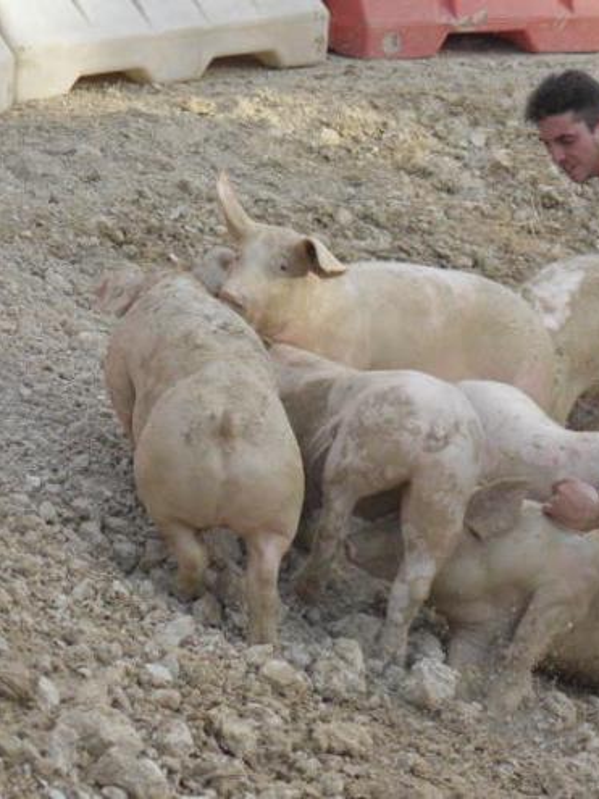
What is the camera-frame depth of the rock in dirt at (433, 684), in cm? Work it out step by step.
Opposite edges: (400, 684), (459, 684)
True span across the line of sight ≈ 15.8 cm
Span in the image = 459 − 400 = 59 px
Focal length ≈ 4800 px
Distance from the camera = focal length × true span ÷ span in the image = 4800 × 15.8 ÷ 59 = 1285.4 cm
